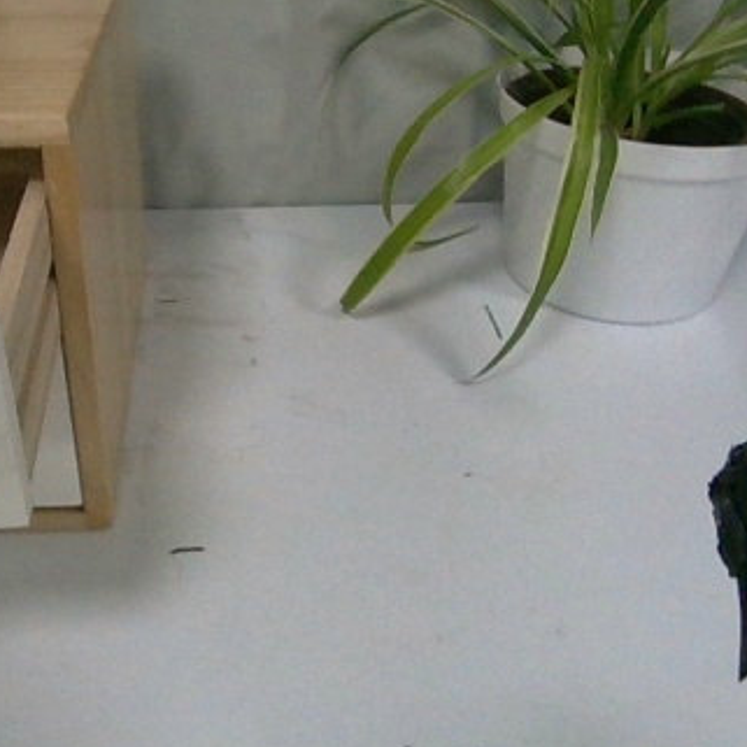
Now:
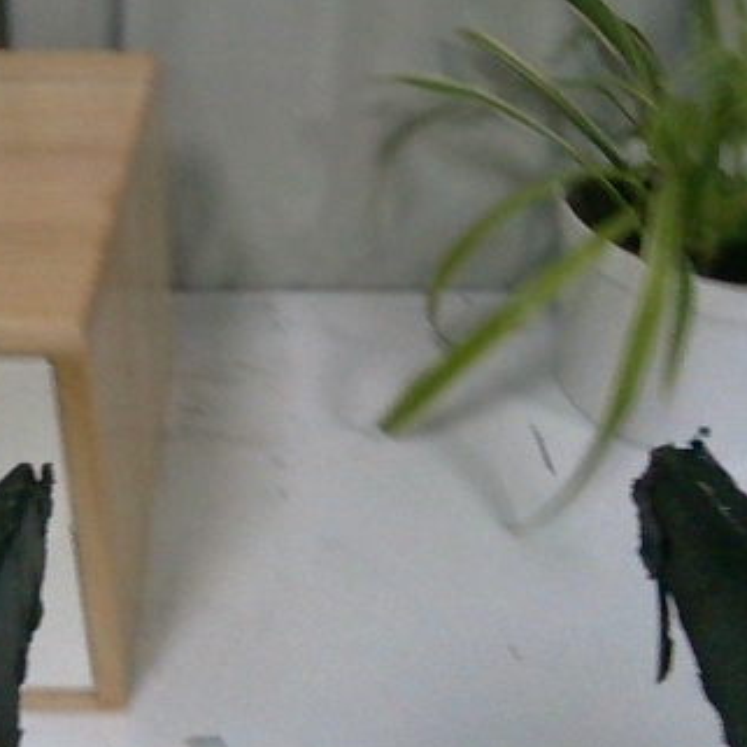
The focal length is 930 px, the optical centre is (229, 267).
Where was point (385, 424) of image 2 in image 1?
[346, 304]
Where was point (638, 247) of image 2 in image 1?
[568, 118]
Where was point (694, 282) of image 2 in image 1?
[618, 144]
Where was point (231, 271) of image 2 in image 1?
[200, 188]
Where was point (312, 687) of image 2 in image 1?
[284, 506]
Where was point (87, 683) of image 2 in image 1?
[77, 499]
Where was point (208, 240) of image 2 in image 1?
[177, 157]
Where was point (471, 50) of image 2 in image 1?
out of view
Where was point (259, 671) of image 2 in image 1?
[235, 495]
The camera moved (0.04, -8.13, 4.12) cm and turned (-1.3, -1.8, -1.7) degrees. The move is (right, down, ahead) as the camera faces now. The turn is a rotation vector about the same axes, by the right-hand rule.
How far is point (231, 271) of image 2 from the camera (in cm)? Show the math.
Same point in image 1: (200, 188)
Lens distortion: small
Corrected for the turn = (200, 188) rotated by (1.3, 1.8, 1.7) degrees = (232, 166)
Shift in y = 166 − 271 = -105 px
Pixels from centre = 166 − 267 = -101 px
Depth = (focal length × move down − pixels from centre × move ahead) ÷ shift = (930 × (-8.13) − (-101) × 4.12) ÷ (-105) = (-7560.9 − (-416.12)) ÷ (-105) = -7144.78 ÷ (-105) = 68.0 cm
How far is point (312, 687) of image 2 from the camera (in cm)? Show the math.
Same point in image 1: (284, 506)
Lens distortion: small
Corrected for the turn = (284, 506) rotated by (1.3, 1.8, 1.7) degrees = (306, 486)
Shift in y = 486 − 687 = -201 px
Pixels from centre = 486 − 267 = 219 px
Depth = (focal length × move down − pixels from centre × move ahead) ÷ shift = (930 × (-8.13) − 219 × 4.12) ÷ (-201) = (-7560.9 − 902.28) ÷ (-201) = -8463.18 ÷ (-201) = 42.1 cm
